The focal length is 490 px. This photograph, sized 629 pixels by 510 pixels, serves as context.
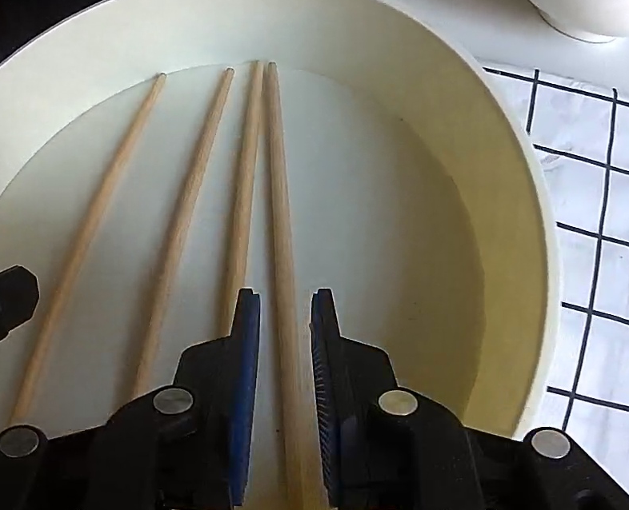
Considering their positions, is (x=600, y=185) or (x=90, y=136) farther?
(x=90, y=136)

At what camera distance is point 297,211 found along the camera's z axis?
0.211m

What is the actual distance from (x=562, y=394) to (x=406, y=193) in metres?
0.112

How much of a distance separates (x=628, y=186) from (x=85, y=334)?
0.271 meters

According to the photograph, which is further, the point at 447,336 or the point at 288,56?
the point at 288,56

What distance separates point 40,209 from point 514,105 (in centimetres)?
25.9

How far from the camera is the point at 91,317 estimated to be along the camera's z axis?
7.97 inches

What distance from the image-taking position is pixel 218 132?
23.5 centimetres

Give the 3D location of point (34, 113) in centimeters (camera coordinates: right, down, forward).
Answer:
(-15.8, -7.7, 23.7)

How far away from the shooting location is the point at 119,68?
248 millimetres

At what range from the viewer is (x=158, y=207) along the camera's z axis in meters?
0.222

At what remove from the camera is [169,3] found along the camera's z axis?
0.221 meters

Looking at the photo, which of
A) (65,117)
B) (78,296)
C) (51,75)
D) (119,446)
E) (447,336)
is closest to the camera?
(119,446)

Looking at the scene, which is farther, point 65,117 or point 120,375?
point 65,117

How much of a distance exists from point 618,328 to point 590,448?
0.056m

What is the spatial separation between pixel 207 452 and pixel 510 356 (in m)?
0.104

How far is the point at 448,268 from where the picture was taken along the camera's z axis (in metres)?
0.192

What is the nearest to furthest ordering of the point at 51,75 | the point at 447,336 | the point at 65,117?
the point at 447,336
the point at 51,75
the point at 65,117

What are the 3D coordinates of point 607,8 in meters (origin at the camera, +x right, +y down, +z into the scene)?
(0.167, -0.130, 0.212)

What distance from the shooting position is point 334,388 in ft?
0.287

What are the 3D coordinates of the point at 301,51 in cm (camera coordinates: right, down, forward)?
(-0.6, -10.2, 23.3)

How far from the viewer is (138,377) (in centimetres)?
18.5

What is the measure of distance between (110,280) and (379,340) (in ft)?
0.396
